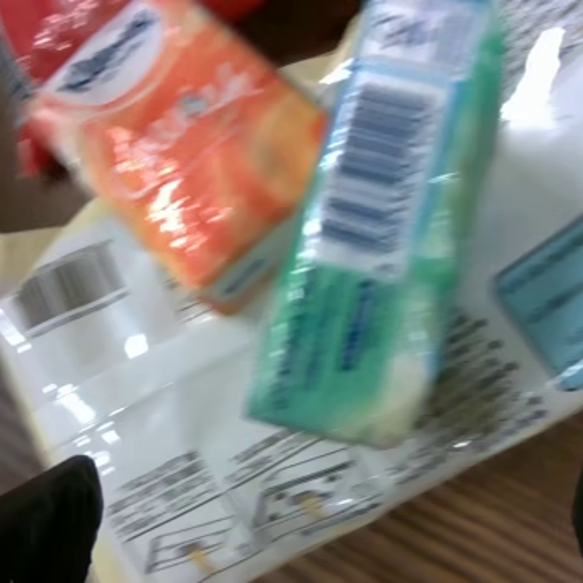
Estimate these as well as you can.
### Is the orange pack located at (174, 120) less than 20 cm away from the gripper tips or not? (Y/N)
Y

